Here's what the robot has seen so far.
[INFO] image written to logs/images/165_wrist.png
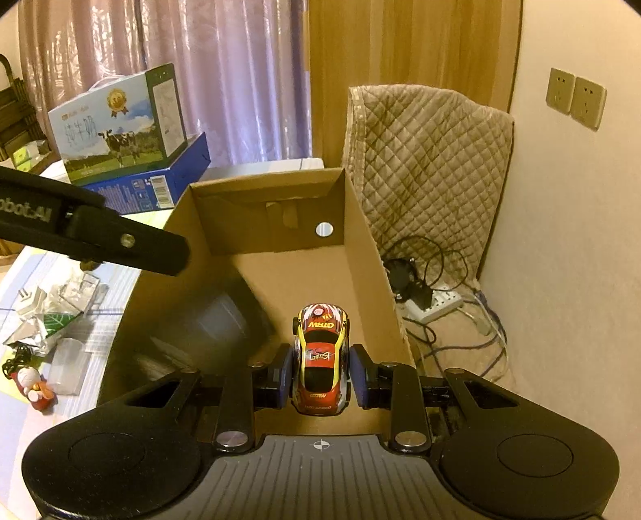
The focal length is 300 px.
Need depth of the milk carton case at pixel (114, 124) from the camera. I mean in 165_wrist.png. ~44 cm
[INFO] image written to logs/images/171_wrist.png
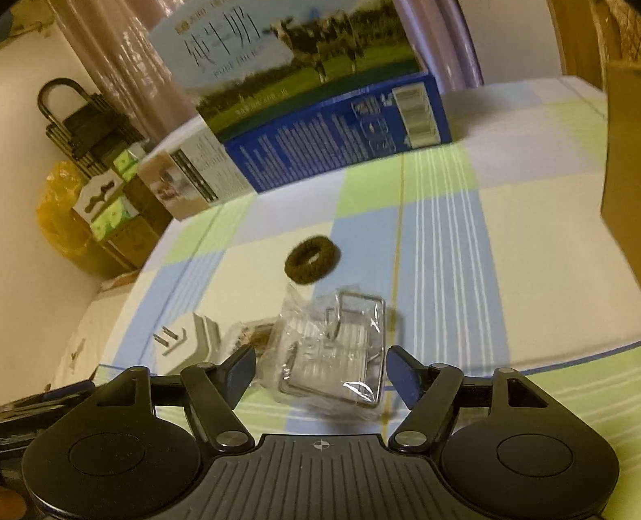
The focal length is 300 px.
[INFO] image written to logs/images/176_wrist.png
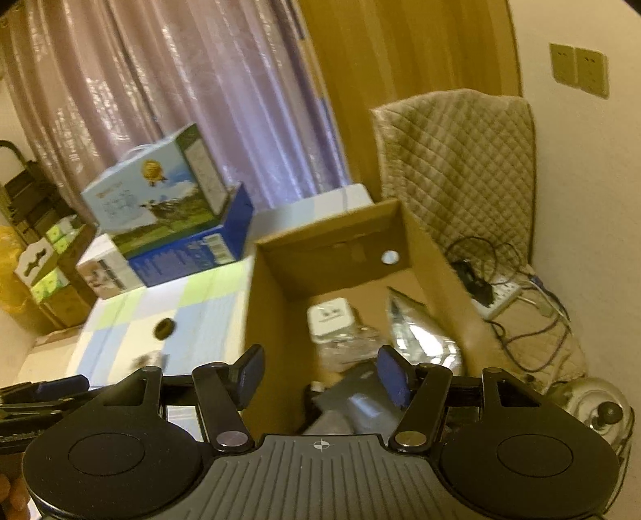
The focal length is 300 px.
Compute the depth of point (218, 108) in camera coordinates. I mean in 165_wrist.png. ~137 cm
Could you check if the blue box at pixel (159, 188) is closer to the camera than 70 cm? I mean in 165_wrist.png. yes
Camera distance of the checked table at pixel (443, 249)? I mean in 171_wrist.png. ~22 cm
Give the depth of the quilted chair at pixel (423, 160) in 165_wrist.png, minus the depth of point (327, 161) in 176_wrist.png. -86 cm
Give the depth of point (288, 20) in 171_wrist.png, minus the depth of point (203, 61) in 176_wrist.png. -94 cm
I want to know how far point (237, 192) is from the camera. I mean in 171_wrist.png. ~45 cm
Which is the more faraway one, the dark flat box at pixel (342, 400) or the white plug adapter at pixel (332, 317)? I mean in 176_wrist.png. the white plug adapter
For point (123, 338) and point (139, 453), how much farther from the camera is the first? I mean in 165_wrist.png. ~16 cm
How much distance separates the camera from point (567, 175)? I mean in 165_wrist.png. ~44 cm
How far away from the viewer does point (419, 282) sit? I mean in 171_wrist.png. ~21 cm
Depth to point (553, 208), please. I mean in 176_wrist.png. ~61 cm
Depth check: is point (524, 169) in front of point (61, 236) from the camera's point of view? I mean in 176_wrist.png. yes
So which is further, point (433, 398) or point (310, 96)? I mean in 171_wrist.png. point (310, 96)
